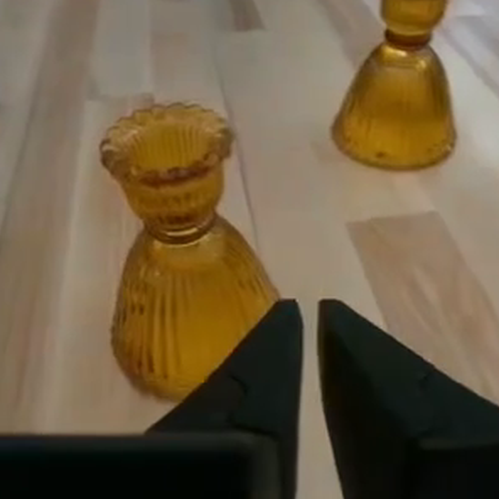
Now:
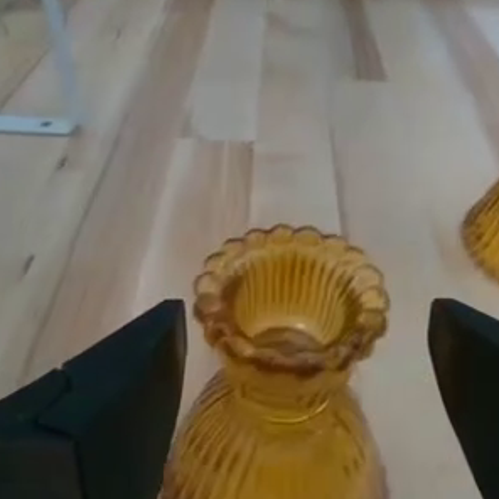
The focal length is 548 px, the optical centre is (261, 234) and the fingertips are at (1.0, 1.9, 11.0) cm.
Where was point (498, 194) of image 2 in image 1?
[352, 96]
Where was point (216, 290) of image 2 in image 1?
[116, 149]
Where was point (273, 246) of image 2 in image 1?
[154, 121]
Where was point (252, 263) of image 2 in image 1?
[141, 135]
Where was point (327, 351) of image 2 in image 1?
[195, 166]
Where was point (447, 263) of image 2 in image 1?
[322, 157]
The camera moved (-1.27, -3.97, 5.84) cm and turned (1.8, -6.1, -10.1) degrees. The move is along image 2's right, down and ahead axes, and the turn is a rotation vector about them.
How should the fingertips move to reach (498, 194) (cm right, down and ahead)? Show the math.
Same point in image 1: (352, 96)
Lens distortion: small
Without the rotation = (352, 96) rotated by (-1.8, 6.1, 10.1) degrees = (434, 134)
Shift in x = 434 − 498 = -64 px
Pixels from centre = 434 − 261 = 173 px
Depth = (focal length × move right − pixels from centre × move ahead) / shift = (548 × (-1.27) − 173 × 5.84) / (-64) = (-695.96 − 1010.32) / (-64) = -1706.28 / (-64) = 26.7 cm
Right of the camera = (x − centre x) × depth / focal length = (498 − 261) × 26.7 / 548 = 11.5 cm
Down from the camera = (y − centre y) × depth / focal length = (194 − 234) × 26.7 / 548 = -1.9 cm
From the fingertips = (right, down, depth) − fingertips = (11.5, -1.9, 26.7) − (1.0, 1.9, 11.0) = (10.5, -3.8, 15.7) cm
Between the fingers? no
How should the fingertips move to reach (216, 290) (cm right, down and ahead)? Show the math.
Same point in image 1: (116, 149)
Lens distortion: small
Without the rotation = (116, 149) rotated by (-1.8, 6.1, 10.1) degrees = (192, 150)
Shift in y = 150 − 290 = -140 px
Pixels from centre = 150 − 234 = -84 px
Depth = (focal length × move down − pixels from centre × move ahead) / shift = (548 × (-3.97) − (-84) × 5.84) / (-140) = (-2175.56 − (-490.56)) / (-140) = -1685 / (-140) = 12.0 cm
Right of the camera = (x − centre x) × depth / focal length = (216 − 261) × 12.0 / 548 = -1.0 cm
Down from the camera = (y − centre y) × depth / focal length = (290 − 234) × 12.0 / 548 = 1.2 cm
From the fingertips = (right, down, depth) − fingertips = (-1.0, 1.2, 12.0) − (1.0, 1.9, 11.0) = (-2.0, -0.7, 1.0) cm
Between the fingers? maybe
